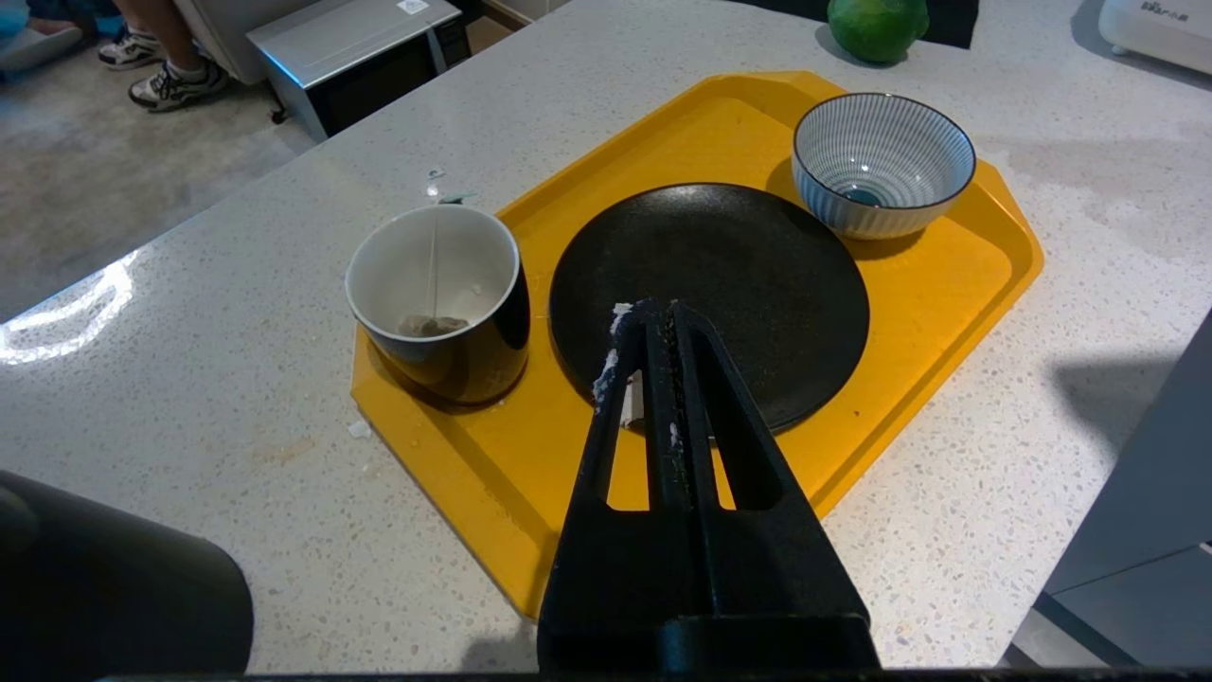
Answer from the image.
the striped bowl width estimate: 0.118 m
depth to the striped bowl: 0.454 m
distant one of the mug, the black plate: the black plate
